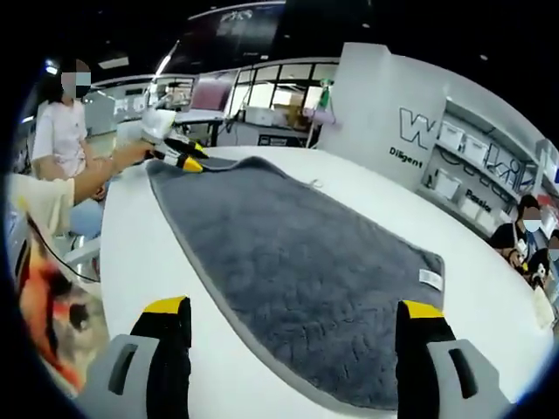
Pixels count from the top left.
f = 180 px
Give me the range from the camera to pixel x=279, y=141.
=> Roughly 2.446 m.
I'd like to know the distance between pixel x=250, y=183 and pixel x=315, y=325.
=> That's roughly 0.329 m.
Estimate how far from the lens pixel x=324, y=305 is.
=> Around 0.178 m.
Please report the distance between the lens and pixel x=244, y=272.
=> Roughly 0.195 m.
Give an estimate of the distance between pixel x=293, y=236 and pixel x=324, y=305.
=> Roughly 0.117 m in a straight line.
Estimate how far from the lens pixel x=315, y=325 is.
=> Looks like 0.155 m.
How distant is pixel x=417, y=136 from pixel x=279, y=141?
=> roughly 1.975 m
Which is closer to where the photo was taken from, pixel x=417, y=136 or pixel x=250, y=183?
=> Going with pixel x=250, y=183.
